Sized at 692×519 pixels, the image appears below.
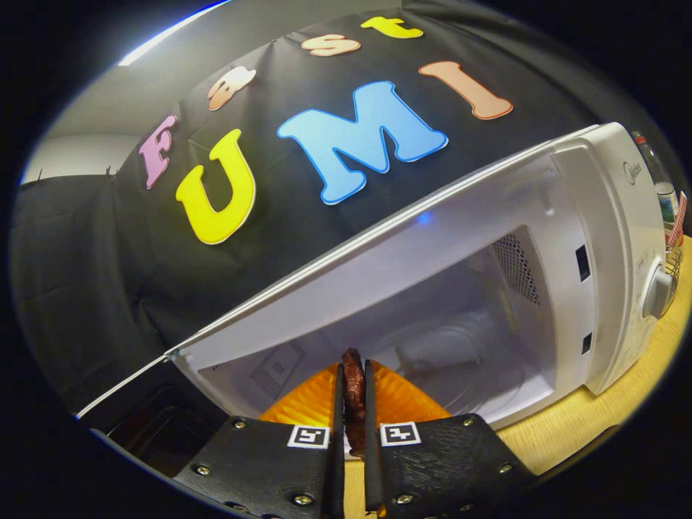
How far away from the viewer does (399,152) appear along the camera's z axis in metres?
0.465

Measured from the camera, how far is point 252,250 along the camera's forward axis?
1.815ft

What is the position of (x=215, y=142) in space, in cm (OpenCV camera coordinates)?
(-39.8, -41.0, 55.1)

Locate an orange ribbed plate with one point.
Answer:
(401, 396)

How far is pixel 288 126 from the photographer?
0.502 meters

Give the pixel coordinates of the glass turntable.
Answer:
(462, 360)

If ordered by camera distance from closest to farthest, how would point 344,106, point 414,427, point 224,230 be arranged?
1. point 414,427
2. point 344,106
3. point 224,230

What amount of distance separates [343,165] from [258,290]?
1.308 ft

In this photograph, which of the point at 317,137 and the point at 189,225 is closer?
the point at 317,137

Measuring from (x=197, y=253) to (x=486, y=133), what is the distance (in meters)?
0.846

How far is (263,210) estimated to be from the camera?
1.759 ft

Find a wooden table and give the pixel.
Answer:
[563, 440]

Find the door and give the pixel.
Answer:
(146,440)

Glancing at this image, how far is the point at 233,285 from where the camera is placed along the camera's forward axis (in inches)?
22.69

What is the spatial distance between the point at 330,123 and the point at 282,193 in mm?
231

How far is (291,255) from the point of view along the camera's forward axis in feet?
1.758

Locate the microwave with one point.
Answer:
[608,238]

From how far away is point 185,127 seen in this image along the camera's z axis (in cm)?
58.4

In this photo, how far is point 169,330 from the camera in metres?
0.645

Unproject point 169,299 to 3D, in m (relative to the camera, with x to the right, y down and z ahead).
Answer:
(-0.606, 0.147, 0.630)

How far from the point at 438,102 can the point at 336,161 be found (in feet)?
1.057

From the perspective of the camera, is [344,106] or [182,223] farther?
[182,223]
